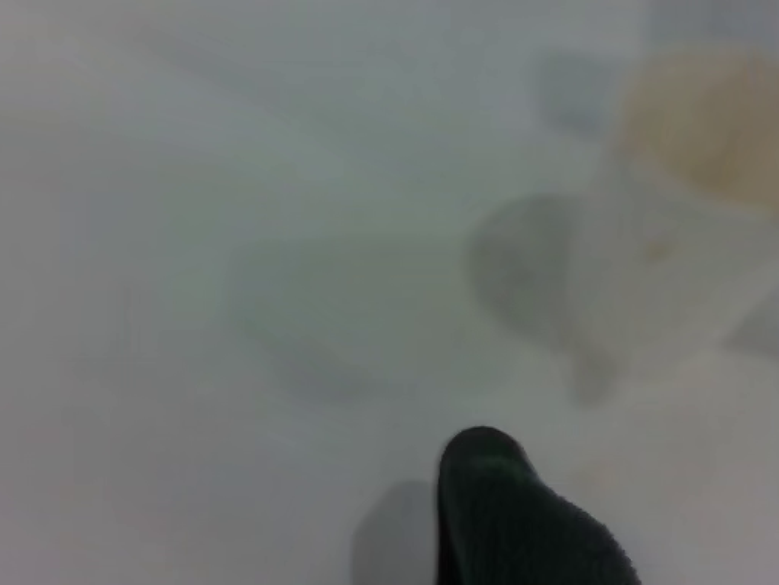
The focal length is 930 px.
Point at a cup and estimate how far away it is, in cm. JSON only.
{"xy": [691, 269], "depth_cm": 24.7}
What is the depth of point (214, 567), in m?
0.240
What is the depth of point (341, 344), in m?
0.290
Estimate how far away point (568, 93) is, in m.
0.383
